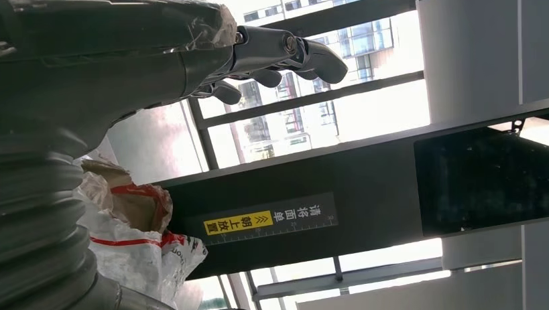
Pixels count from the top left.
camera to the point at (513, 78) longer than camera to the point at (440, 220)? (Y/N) Y
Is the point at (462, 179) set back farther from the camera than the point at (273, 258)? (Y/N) N
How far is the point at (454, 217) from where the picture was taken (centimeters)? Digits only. 31.1
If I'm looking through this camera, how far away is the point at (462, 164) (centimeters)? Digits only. 29.5
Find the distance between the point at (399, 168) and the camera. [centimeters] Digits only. 30.3
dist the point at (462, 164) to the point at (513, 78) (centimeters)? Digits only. 217.8
